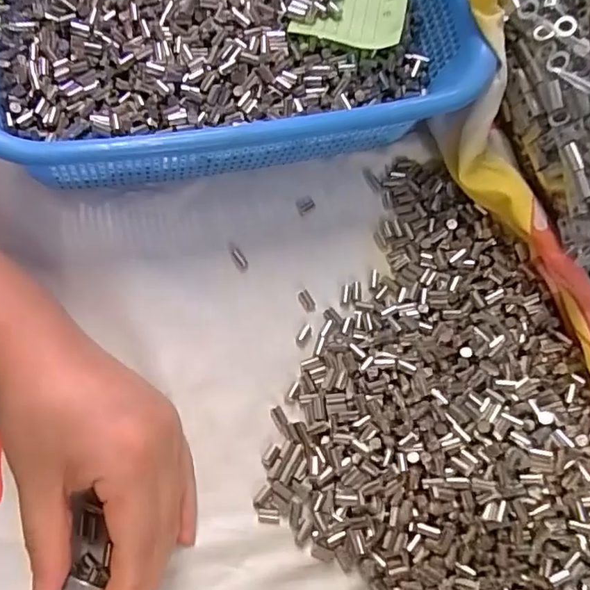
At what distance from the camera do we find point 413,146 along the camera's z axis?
0.36 m

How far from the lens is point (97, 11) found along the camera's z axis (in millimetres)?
304

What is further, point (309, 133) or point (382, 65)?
point (382, 65)

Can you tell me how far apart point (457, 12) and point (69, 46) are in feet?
0.72

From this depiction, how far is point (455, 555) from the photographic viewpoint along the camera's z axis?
28.5 cm

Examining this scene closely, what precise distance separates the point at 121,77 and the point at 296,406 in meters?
0.21

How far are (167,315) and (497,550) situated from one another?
0.21 meters

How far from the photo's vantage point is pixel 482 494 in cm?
28.5

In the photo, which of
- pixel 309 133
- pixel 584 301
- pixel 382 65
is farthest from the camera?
pixel 382 65

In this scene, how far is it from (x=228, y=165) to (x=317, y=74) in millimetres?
74

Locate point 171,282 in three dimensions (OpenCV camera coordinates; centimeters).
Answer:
(-7.1, -0.7, 30.1)

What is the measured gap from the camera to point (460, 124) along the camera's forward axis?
0.32 metres

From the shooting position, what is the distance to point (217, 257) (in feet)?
1.03

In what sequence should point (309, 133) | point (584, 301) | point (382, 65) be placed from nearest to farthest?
point (309, 133) → point (584, 301) → point (382, 65)

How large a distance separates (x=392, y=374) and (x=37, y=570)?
0.645 ft

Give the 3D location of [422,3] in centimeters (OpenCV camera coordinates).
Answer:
(7.5, -17.9, 34.8)

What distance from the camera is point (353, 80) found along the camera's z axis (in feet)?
1.07

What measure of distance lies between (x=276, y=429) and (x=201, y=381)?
0.158 feet

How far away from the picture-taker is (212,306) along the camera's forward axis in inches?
12.05

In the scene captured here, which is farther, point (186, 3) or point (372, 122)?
point (186, 3)

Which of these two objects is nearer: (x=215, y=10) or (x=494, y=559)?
(x=494, y=559)

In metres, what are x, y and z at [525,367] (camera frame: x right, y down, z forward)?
(0.120, 0.039, 0.310)

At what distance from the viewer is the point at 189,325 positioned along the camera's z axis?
29.9 centimetres
